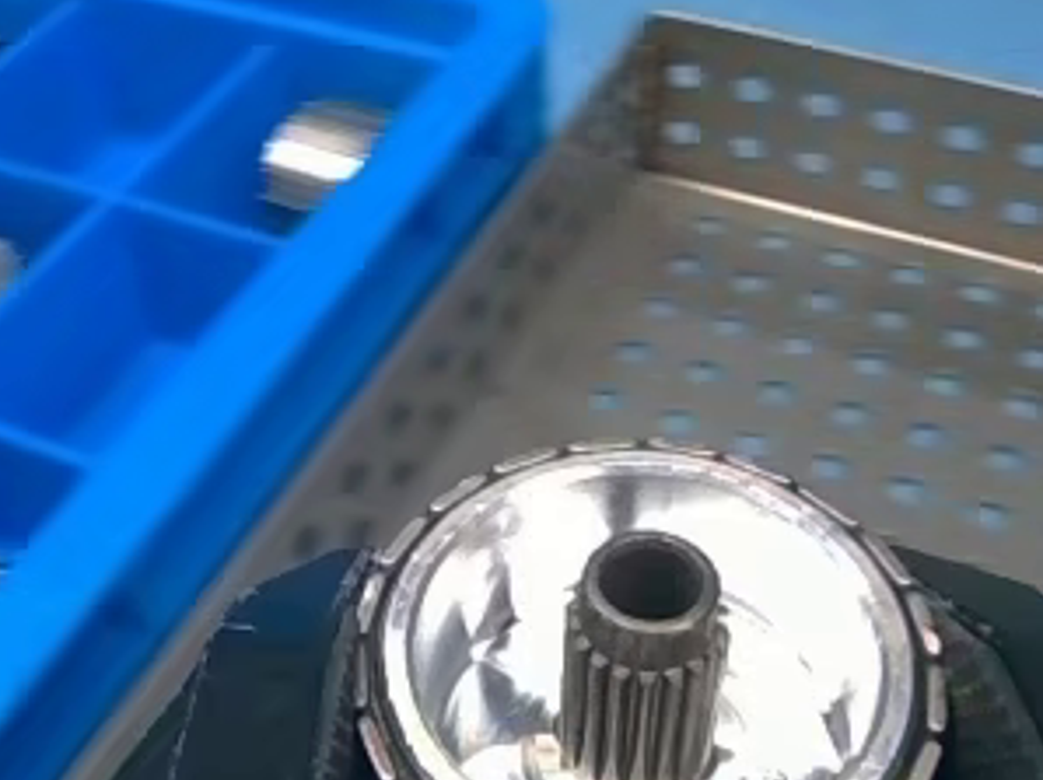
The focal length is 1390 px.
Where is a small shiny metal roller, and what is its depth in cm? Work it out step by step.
Position in the image: (642, 757)
Edges: (369, 757), (939, 757)
Apparent size = 939 - 369 = 570 px
Physical size ≈ 3.2 cm
Depth = focal length · physical size / apparent size = 1390 · 3.2 / 570 = 7.8 cm
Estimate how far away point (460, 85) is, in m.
0.28
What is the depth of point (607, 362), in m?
0.30
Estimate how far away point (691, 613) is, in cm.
7.6
